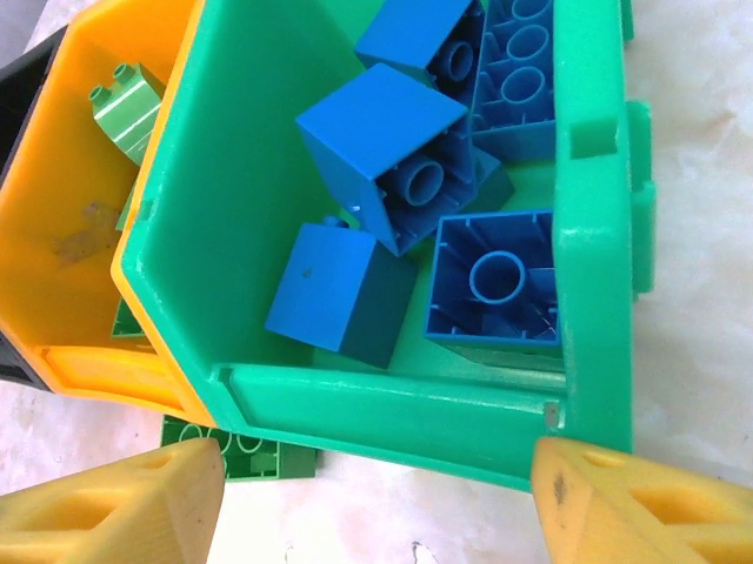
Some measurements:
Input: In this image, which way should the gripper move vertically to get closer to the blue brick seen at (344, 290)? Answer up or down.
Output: up
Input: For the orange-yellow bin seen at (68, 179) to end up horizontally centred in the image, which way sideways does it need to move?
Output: right
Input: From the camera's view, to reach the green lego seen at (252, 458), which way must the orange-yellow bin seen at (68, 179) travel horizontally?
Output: right
